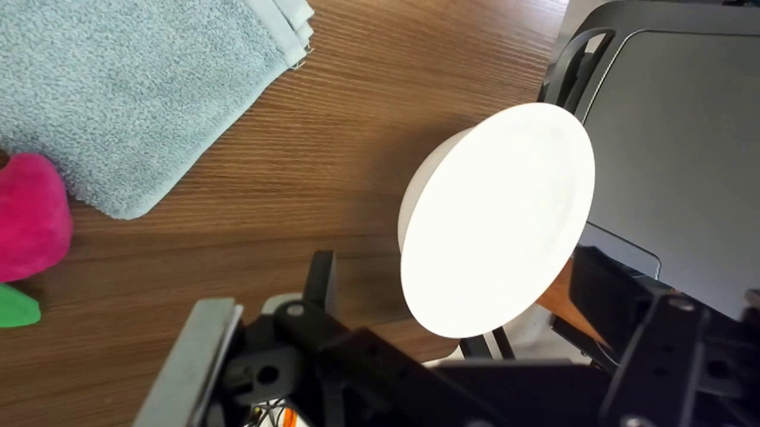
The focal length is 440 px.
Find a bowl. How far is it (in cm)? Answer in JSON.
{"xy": [499, 222], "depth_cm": 41.7}
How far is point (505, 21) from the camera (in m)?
0.360
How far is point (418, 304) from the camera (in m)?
0.339
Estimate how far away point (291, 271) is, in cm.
35.4
